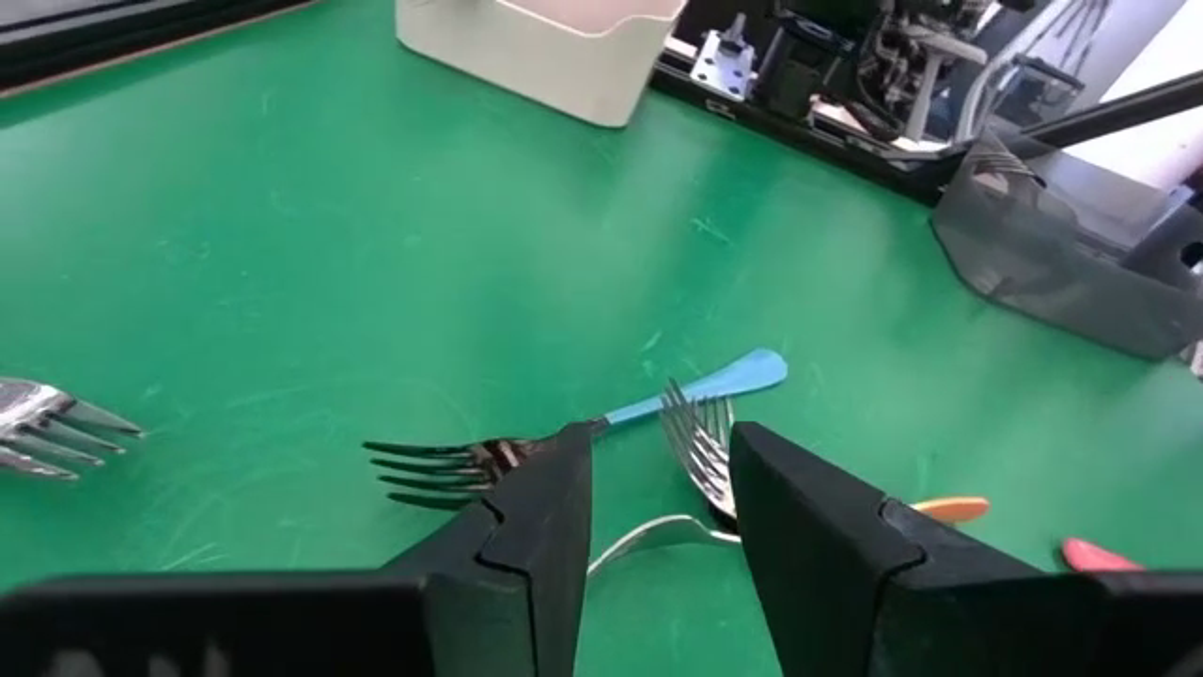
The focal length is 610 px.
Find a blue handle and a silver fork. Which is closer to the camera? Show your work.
Blue handle: pixel (758, 369), depth ≈ 29.2 cm
Silver fork: pixel (47, 420), depth ≈ 16.6 cm
Depths: 16.6 < 29.2
Answer: silver fork
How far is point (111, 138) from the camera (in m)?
0.267
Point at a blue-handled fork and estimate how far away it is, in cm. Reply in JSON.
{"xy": [440, 476], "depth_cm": 19.9}
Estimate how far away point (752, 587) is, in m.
0.206
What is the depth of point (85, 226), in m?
0.228
